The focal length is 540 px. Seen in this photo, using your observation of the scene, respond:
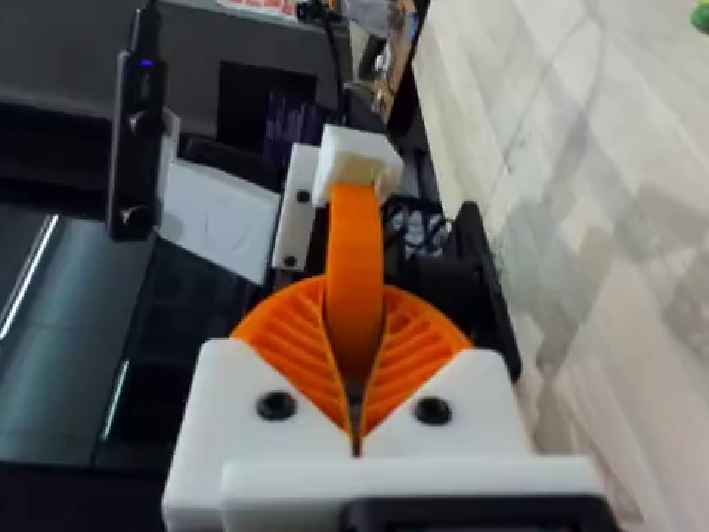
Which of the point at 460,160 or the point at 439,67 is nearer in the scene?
the point at 460,160

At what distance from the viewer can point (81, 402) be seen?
10.599 ft

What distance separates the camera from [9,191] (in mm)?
3033

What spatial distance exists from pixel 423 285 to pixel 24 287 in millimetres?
3654

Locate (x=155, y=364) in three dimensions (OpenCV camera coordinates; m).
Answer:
(-1.313, 0.649, 3.548)

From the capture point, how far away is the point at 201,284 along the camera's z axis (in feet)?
13.094

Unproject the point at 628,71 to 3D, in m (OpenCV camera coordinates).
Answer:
(0.164, -0.117, 0.327)

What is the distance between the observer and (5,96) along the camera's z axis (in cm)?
310.0

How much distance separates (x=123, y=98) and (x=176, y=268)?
12.688 feet

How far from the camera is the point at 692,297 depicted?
0.258 metres

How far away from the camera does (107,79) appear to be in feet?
10.138

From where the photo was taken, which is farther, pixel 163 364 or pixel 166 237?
pixel 163 364

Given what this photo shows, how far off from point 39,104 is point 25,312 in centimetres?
132.5

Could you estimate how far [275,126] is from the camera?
1.236 meters

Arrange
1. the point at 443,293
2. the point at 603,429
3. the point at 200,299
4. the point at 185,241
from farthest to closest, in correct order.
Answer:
1. the point at 200,299
2. the point at 443,293
3. the point at 185,241
4. the point at 603,429

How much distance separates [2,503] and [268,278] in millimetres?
1788

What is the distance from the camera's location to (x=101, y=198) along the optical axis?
10.228 ft

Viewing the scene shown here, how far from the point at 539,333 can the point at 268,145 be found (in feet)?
3.276

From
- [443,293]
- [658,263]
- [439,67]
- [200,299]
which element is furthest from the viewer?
[200,299]

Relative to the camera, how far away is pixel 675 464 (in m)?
0.254

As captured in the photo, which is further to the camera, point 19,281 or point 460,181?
point 19,281

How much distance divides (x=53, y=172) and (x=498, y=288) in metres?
3.222

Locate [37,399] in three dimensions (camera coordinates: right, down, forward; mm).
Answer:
(-1888, 798, 3186)
